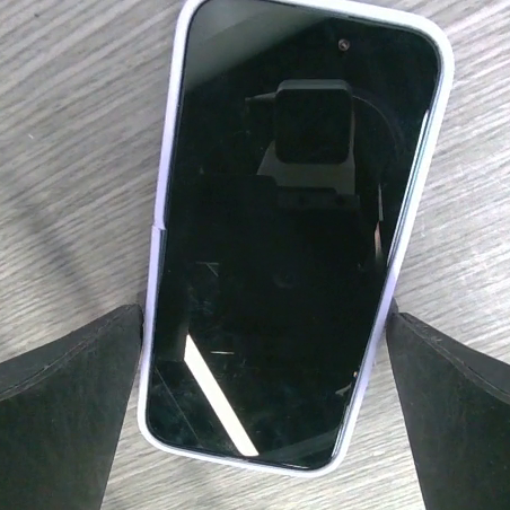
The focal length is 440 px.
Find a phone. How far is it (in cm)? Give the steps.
Position in the image: (306, 104)
Endpoints: (155, 213), (404, 250)
Apparent size = sqrt((404 - 155)^2 + (250 - 213)^2) = 252 px
True size ≈ 7.7 cm
Distance from the camera = focal length * true size / apparent size = 440 * 7.7 / 252 = 13.4 cm
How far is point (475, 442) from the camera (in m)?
0.086
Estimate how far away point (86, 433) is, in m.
0.108
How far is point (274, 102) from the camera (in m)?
0.124
